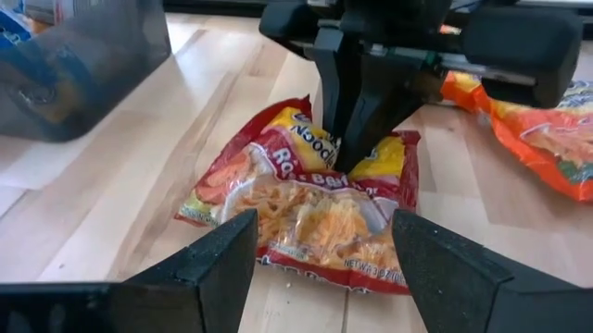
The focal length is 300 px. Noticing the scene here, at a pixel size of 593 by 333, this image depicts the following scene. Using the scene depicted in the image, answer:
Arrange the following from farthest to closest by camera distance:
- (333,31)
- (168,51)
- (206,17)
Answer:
(206,17) > (168,51) > (333,31)

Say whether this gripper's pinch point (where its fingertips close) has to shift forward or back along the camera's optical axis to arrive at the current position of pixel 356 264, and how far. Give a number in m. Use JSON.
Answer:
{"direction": "forward", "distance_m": 0.036}

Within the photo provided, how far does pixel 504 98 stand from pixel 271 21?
15.3 centimetres

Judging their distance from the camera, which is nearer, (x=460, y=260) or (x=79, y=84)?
(x=460, y=260)

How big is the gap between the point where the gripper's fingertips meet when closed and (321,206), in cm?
5.2

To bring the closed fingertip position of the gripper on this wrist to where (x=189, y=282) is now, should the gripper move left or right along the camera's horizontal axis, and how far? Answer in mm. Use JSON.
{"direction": "left", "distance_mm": 31}

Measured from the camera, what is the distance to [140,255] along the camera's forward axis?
0.177m

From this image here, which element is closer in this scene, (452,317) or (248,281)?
(452,317)

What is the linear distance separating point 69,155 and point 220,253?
234mm

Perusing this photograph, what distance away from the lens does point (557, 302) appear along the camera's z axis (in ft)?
0.151

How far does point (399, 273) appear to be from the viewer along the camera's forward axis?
0.143 m

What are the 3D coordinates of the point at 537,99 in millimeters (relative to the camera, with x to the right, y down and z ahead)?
(115, -34, 143)

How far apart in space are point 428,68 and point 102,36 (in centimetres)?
26.1

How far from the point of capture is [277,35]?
205 mm

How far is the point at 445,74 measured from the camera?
0.167 meters

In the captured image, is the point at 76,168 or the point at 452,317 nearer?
the point at 452,317

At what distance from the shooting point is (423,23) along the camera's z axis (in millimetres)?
156

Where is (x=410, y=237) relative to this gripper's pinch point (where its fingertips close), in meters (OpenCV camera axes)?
(0.024, 0.002, -0.019)

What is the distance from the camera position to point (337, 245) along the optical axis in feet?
0.495

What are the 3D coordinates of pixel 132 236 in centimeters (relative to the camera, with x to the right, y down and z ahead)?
(-10.4, 4.2, 18.6)

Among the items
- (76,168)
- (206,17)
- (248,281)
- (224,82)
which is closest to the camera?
(248,281)

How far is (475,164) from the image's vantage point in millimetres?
227

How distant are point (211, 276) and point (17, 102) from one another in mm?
250

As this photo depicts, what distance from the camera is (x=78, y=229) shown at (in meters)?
0.190

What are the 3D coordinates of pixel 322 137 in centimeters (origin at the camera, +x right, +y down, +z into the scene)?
(1.4, -1.9, 18.2)

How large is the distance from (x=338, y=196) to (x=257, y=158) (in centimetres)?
5.0

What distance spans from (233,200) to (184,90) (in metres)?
0.185
